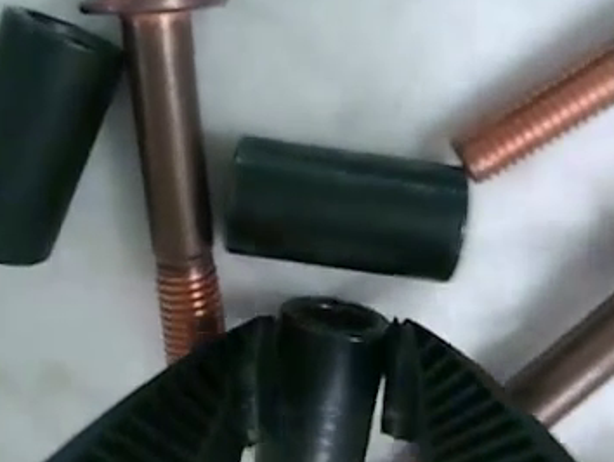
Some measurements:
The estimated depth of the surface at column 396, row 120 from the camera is 5 inches.
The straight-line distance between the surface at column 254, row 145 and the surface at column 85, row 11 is 1 inch.
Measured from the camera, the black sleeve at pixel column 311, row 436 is 4 inches away.
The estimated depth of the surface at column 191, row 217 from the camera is 4 inches.
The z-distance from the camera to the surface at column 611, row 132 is 5 inches.
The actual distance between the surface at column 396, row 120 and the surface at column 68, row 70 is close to 2 inches.
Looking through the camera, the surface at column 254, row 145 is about 4 inches away.
